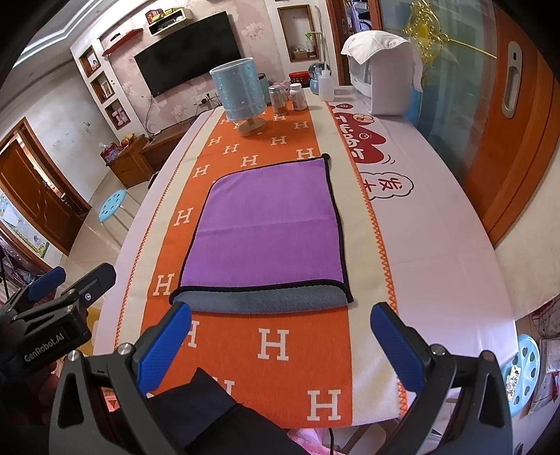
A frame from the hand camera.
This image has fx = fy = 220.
Input: how far away is the surface at column 375, row 281 from the camera in this shot
Report lengths in centimetres. Round it. Format: JSON
Output: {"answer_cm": 30}
Input: What's the camera's distance to the surface at column 292, row 316, in centimetres? Round it. Format: JSON
Output: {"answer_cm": 29}
Input: How much distance lies between the surface at column 375, row 281 and the surface at column 292, row 316, point to point, in centimetres? Round it. Format: JSON
Output: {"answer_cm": 13}
Input: How far do you reckon the surface at column 337, row 232 is from the surface at column 358, row 225, in centimetres? Round it. Format: JSON
Output: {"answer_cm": 4}
Input: How far does the surface at column 408, row 190 lie from the point of view of this shot, in centimetres? Round it. Format: JSON
Output: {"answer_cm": 38}
Input: Looking at this photo, what's the depth of the surface at column 337, row 232, in centimetres? Round it. Format: JSON
Output: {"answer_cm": 35}
Input: Which is farther away in this picture, the surface at column 358, row 225 or the surface at column 360, row 417? Format: JSON
Output: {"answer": "surface at column 358, row 225"}
